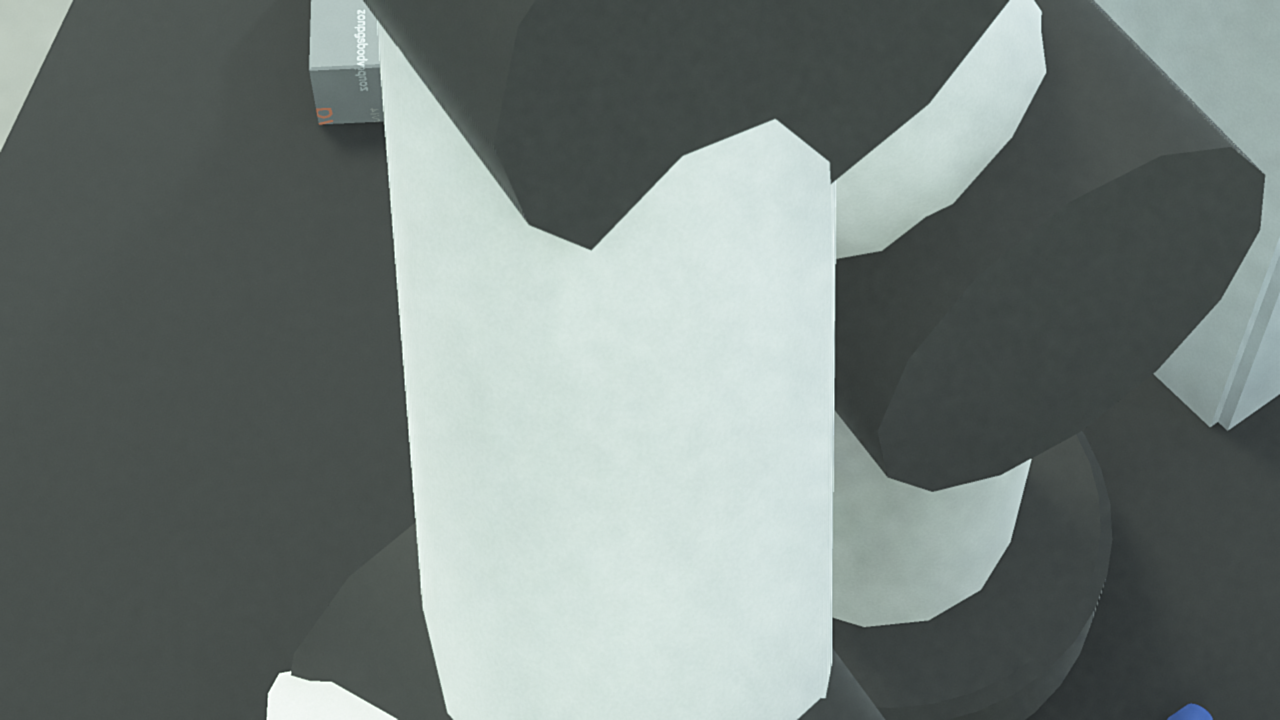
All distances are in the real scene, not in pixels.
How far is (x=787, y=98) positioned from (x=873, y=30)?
0.060 feet

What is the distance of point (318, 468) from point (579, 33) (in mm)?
401

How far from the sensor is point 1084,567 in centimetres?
67.0

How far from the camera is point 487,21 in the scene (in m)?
0.348

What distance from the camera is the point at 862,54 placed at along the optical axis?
0.395 meters

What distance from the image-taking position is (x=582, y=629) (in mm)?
427

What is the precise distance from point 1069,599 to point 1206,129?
0.659 feet

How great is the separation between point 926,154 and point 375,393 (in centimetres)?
31.8

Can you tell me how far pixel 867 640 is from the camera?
65.6 centimetres

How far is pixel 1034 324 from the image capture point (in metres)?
0.511

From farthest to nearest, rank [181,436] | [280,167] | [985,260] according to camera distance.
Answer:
[280,167], [181,436], [985,260]

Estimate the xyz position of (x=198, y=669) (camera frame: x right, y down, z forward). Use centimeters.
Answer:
(-13.1, 9.2, 69.1)

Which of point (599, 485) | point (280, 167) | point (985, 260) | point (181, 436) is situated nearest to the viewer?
point (599, 485)

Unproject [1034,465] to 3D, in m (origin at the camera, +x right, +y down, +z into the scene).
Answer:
(0.117, 0.031, 0.689)

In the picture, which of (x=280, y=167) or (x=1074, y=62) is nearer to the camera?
(x=1074, y=62)

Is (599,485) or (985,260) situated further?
(985,260)

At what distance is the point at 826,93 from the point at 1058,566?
11.99 inches

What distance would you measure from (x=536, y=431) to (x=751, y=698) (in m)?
0.071

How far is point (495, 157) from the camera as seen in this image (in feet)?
1.198

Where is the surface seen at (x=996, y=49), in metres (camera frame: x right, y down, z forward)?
(0.072, -0.063, 0.471)

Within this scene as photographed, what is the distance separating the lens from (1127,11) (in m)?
0.662

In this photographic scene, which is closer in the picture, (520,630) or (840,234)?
(520,630)

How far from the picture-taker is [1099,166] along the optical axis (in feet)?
1.584
